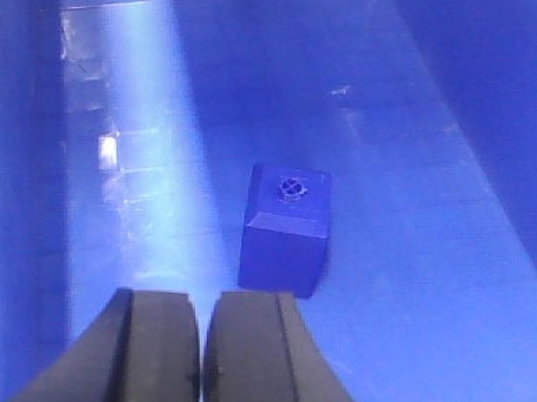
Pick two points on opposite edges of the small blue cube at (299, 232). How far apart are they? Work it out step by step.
Real size ~ 4.5 cm
Edge pixels: (243, 226), (330, 236)
Apparent size = sqrt((330 - 243)**2 + (236 - 226)**2) = 88 px
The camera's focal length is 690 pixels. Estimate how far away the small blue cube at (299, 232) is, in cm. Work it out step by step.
Depth = focal length * real size / apparent size = 690 * 4.5 / 88 = 35.3 cm
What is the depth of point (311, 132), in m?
0.496
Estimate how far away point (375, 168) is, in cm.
47.3
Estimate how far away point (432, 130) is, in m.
0.493
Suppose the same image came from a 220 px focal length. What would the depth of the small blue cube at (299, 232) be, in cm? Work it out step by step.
Depth = focal length * real size / apparent size = 220 * 4.5 / 88 = 11.2 cm
